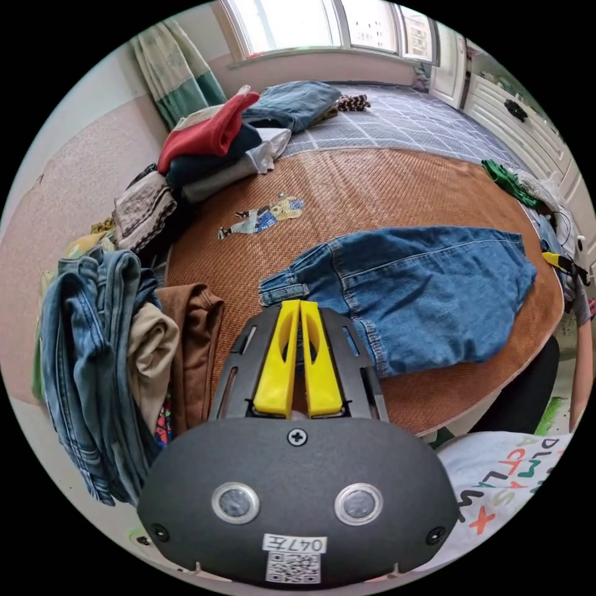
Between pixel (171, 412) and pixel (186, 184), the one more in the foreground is pixel (171, 412).
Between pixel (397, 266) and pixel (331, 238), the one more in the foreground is pixel (397, 266).
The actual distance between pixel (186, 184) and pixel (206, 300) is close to 37.2 cm.
